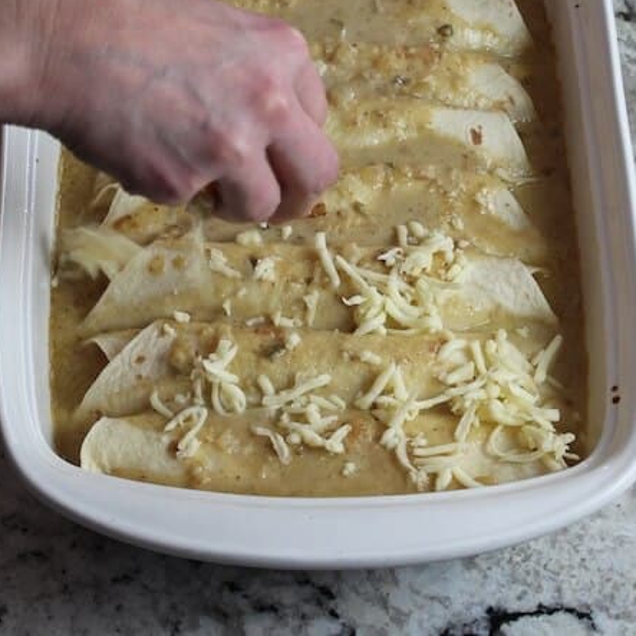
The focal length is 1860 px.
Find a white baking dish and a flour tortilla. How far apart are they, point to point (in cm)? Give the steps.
White baking dish: pixel (590, 151), depth ≈ 74.7 cm
Flour tortilla: pixel (273, 361), depth ≈ 71.2 cm
Gap across the image ≈ 15.1 cm
Depth gap = 74.7 - 71.2 = 3.5 cm
Distance = √(gap across the image² + depth gap²) = √(15.1² + 3.5²) = 15.5 cm
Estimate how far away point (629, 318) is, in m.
0.70
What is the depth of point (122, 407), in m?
0.72
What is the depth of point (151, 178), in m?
0.59
